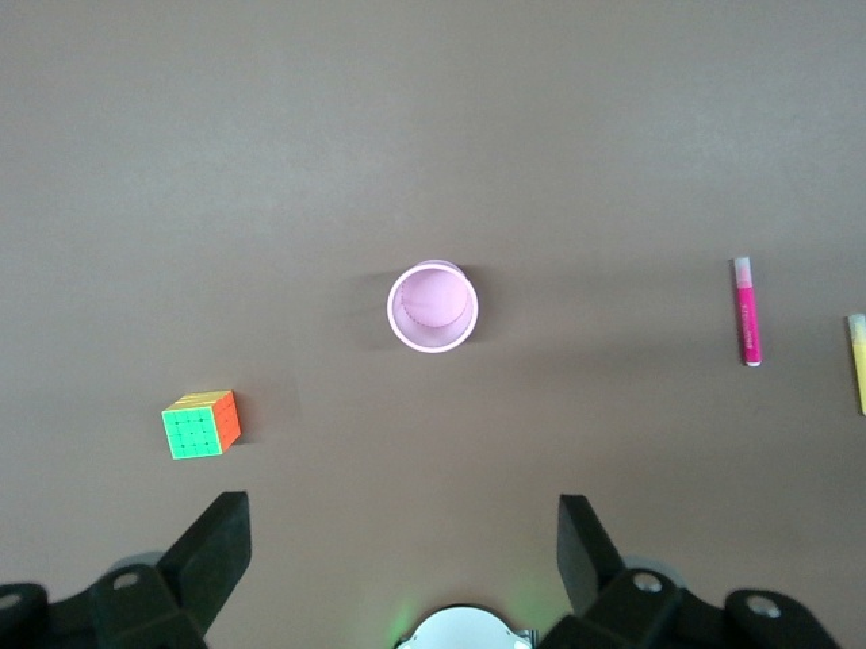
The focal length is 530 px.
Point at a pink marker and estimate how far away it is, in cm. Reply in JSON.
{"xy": [750, 341], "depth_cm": 61.5}
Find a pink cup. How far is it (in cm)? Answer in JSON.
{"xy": [430, 300], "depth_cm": 61.4}
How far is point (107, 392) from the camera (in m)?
0.655
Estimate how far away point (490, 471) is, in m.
0.666
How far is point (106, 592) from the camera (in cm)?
10.2
